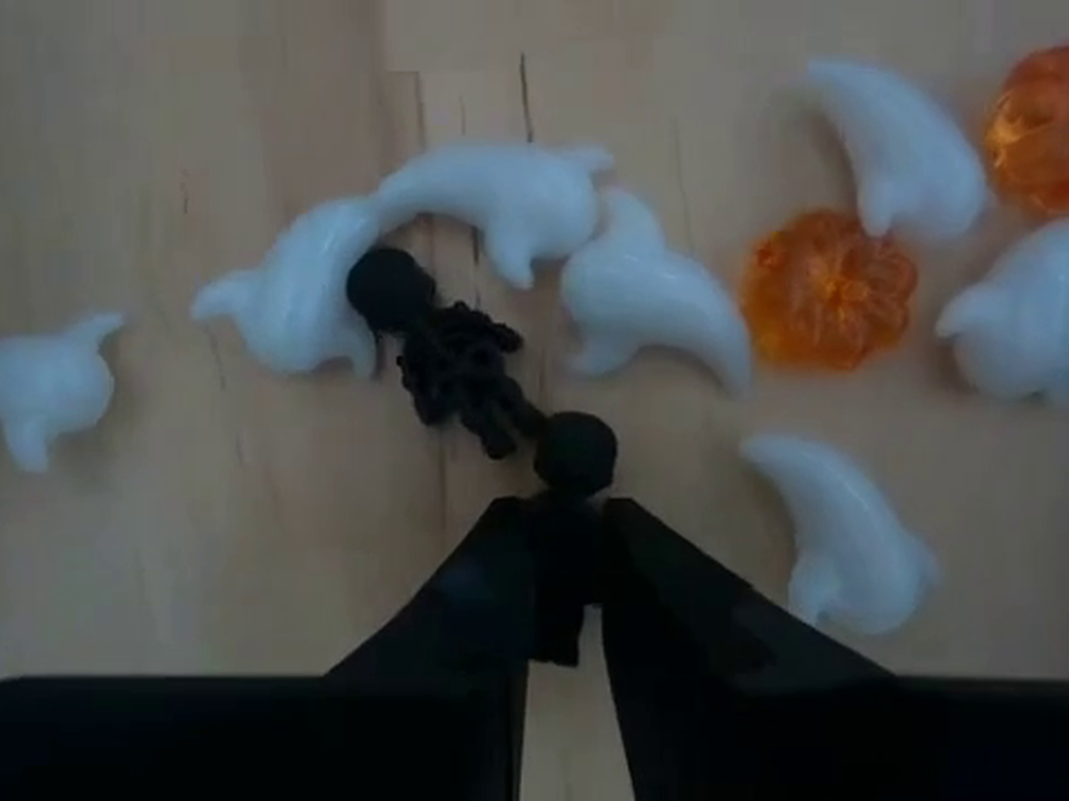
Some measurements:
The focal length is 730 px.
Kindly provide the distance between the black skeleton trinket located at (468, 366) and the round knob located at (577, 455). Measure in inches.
0.8 in
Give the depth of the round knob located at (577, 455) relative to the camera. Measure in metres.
0.099 m
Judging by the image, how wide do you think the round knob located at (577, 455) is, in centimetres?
1.2 cm
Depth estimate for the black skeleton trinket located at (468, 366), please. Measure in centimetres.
10.1 cm
